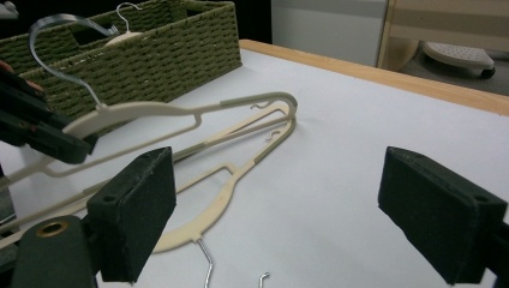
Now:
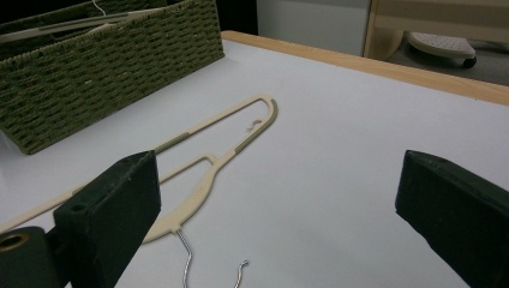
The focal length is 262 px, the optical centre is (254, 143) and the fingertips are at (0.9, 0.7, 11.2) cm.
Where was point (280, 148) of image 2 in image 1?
[299, 159]
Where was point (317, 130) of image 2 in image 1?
[335, 142]
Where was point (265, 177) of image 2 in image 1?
[285, 188]
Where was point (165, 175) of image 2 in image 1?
[184, 184]
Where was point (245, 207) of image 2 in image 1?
[265, 217]
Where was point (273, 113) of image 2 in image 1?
[291, 124]
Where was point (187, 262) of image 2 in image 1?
[208, 272]
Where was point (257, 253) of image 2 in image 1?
[275, 262]
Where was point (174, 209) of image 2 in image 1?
[195, 218]
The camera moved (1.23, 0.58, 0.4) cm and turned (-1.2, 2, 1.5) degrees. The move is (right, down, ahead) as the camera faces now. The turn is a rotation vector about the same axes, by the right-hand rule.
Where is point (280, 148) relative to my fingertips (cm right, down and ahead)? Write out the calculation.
Match in image 1: (299, 159)
Lens distortion: small
Corrected for the turn = (299, 159) rotated by (1.2, -2, -1.5) degrees = (290, 152)
Disparity in x = 290 - 280 = 10 px
Pixels from centre = 290 - 254 = 36 px
Depth = (focal length · move right - pixels from centre · move ahead) / disparity = (262 · 1.23 - 36 · 0.4) / 10 = (322.26 - 14.4) / 10 = 307.86 / 10 = 30.8 cm
Right of the camera = (x - centre x) · depth / focal length = (280 - 254) · 30.8 / 262 = 3.1 cm
Down from the camera = (y - centre y) · depth / focal length = (148 - 143) · 30.8 / 262 = 0.6 cm
Offset = (right, down, depth) - fingertips = (3.1, 0.6, 30.8) - (0.9, 0.7, 11.2) = (2.2, -0.1, 19.6) cm
Between the fingers? no
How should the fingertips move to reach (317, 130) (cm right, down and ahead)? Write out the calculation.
Match in image 1: (335, 142)
Lens distortion: small
Corrected for the turn = (335, 142) rotated by (1.2, -2, -1.5) degrees = (325, 135)
Disparity in x = 325 - 317 = 8 px, too small to triangulate
Depth by eye ≈ 32.8 cm
Right of the camera = (x - centre x) · depth / focal length = (317 - 254) · 32.8 / 262 = 7.9 cm
Down from the camera = (y - centre y) · depth / focal length = (130 - 143) · 32.8 / 262 = -1.6 cm
Offset = (right, down, depth) - fingertips = (7.9, -1.6, 32.8) - (0.9, 0.7, 11.2) = (7.0, -2.3, 21.6) cm
Between the fingers? no
